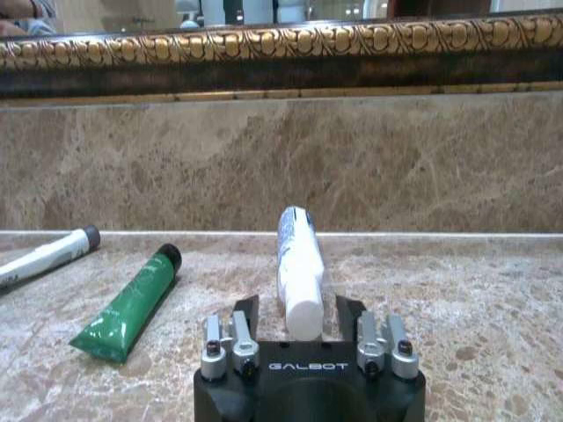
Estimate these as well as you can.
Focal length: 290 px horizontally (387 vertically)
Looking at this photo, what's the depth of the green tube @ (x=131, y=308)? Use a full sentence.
The green tube @ (x=131, y=308) lies at roughly 21.0 cm from the camera.
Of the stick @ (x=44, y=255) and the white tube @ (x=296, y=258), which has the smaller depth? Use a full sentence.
In the depth comparison of the stick @ (x=44, y=255) and the white tube @ (x=296, y=258), the closer one is the white tube.
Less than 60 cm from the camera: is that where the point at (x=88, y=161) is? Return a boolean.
true
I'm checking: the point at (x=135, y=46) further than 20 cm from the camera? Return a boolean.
true
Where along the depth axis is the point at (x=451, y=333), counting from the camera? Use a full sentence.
In camera coordinates, the point at (x=451, y=333) has a depth of 20.2 cm.
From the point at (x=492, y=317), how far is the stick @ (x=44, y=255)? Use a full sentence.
The straight-line distance between the point at (x=492, y=317) and the stick @ (x=44, y=255) is 40.9 cm.
